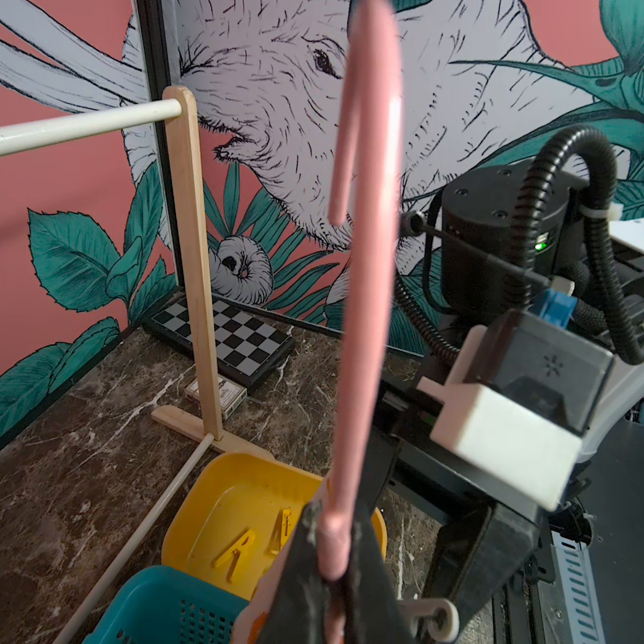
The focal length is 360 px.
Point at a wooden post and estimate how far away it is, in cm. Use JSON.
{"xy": [182, 126], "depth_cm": 31.6}
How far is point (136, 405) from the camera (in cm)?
61.2
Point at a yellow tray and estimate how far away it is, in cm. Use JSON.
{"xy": [247, 490], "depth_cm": 51.5}
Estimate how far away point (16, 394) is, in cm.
58.5
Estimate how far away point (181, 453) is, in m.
0.556
